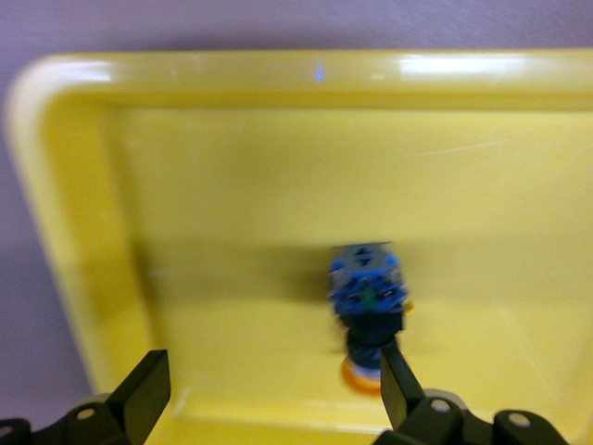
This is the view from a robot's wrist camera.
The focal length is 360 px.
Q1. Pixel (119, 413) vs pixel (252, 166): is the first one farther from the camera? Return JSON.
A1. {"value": false}

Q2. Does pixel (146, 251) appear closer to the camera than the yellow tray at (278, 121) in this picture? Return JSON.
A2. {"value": false}

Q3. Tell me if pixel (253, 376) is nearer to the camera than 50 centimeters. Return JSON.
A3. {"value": true}

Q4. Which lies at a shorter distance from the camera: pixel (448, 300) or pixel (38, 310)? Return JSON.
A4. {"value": "pixel (448, 300)"}

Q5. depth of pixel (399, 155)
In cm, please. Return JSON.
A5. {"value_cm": 16.9}

